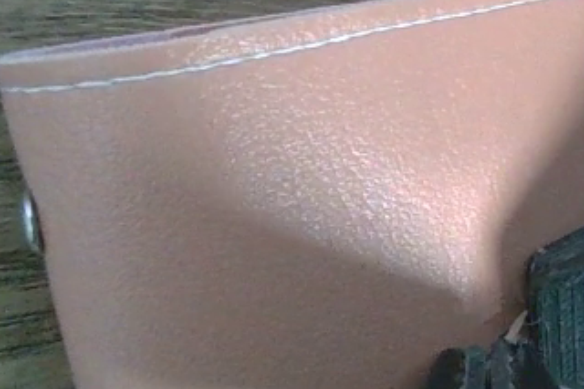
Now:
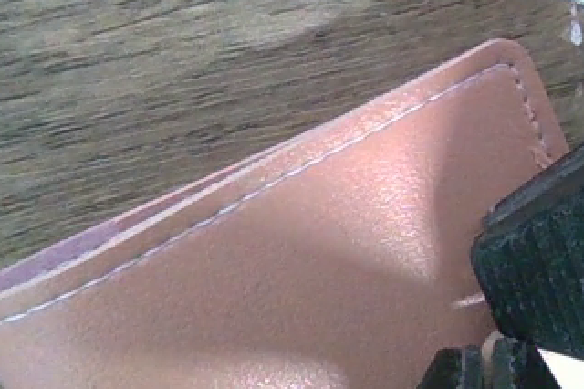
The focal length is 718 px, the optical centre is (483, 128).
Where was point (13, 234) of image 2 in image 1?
[46, 17]
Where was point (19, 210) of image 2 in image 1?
out of view
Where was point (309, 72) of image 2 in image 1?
out of view
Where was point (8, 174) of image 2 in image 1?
out of view
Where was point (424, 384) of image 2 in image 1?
on the gripper
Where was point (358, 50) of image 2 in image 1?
out of view
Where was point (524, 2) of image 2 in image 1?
out of view
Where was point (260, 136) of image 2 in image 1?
out of view
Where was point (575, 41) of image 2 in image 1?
out of view
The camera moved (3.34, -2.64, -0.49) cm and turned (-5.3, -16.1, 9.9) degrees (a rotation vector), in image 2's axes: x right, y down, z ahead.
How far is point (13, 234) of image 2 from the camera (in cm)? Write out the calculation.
Same point in image 1: (46, 17)
Lens distortion: too large to triangulate
Depth ≈ 8.9 cm
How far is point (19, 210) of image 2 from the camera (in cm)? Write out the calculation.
Same point in image 1: out of view, so can't triangulate
Depth ≈ 8.9 cm
